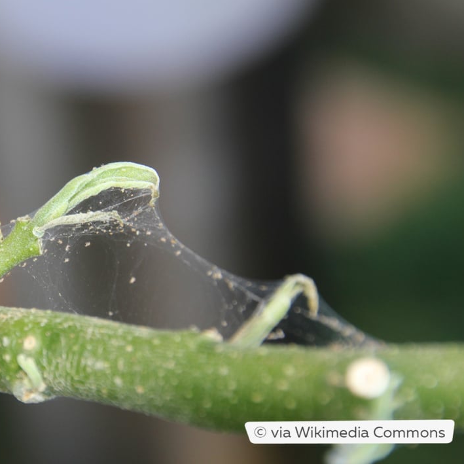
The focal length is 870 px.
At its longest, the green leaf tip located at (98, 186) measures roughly 1.3 cm.
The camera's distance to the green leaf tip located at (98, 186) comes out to 8.5 cm.
